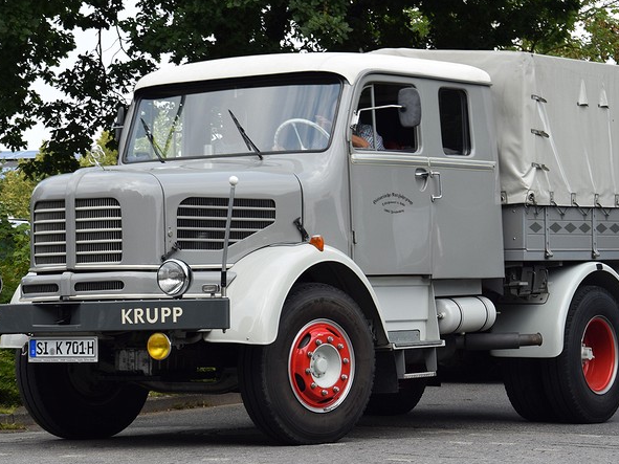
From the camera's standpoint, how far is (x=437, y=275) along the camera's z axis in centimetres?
1183

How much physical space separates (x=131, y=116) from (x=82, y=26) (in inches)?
393

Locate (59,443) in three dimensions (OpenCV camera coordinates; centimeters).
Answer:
(-182, 154, 1128)

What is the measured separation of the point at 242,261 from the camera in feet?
33.9

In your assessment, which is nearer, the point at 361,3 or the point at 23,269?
the point at 23,269

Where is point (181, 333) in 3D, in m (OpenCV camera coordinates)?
(-0.83, 0.66, 10.03)

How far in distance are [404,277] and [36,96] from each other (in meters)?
11.5

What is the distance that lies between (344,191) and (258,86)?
1.07 m

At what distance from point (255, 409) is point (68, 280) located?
1.53 m

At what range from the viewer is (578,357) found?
1280 cm

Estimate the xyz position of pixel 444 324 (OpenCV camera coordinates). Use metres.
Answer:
(1.03, 0.71, 11.87)

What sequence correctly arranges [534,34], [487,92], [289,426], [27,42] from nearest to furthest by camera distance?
[289,426] < [487,92] < [27,42] < [534,34]

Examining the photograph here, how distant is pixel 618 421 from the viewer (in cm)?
1313

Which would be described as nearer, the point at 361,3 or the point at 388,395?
the point at 388,395

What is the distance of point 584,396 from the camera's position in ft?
42.0

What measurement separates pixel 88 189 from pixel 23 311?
940mm

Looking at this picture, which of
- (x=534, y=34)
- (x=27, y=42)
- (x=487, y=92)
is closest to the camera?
(x=487, y=92)

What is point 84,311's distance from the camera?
10.1 m

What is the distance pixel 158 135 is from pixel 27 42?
821cm

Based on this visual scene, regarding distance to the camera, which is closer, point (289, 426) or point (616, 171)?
point (289, 426)

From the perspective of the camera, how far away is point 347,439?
11.2 metres

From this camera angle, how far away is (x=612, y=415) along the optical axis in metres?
13.2

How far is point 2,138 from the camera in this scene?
913 inches
